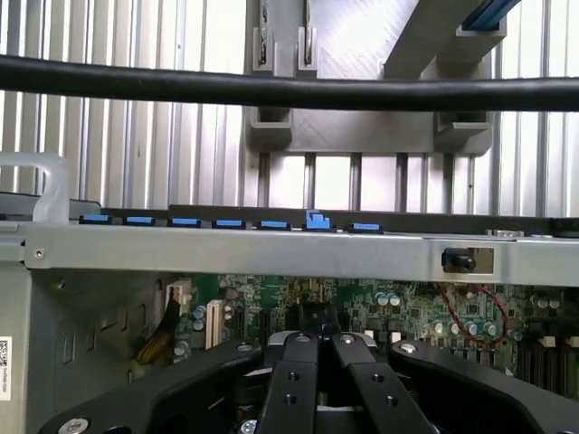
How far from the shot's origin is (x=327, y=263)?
134 mm

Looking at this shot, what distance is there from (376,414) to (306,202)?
0.782 ft

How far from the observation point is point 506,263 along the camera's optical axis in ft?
0.439

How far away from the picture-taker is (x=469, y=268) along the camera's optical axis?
0.413 ft

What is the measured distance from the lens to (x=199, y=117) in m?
0.308

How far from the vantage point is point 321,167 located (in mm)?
306

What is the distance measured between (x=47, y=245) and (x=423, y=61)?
27.3 cm

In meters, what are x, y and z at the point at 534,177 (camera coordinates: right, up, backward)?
(0.211, 0.037, -0.303)

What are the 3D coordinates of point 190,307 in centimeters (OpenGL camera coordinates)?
(-8.0, -7.0, -28.7)

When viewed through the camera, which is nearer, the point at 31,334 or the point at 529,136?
the point at 31,334

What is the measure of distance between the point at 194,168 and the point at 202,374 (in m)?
0.238

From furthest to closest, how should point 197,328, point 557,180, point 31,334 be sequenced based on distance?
point 557,180
point 197,328
point 31,334

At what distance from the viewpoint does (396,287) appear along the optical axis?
0.283 metres

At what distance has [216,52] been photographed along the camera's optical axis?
309 millimetres

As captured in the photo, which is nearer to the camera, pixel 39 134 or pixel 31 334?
pixel 31 334

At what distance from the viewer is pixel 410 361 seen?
10.4cm

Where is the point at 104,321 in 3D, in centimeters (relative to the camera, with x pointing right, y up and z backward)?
(-10.4, -5.6, -19.9)

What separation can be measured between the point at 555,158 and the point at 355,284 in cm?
20.6

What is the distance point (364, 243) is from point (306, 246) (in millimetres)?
22

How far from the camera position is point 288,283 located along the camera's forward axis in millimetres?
287

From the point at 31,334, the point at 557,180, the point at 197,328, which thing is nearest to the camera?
the point at 31,334

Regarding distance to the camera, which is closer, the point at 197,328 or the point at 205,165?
the point at 197,328
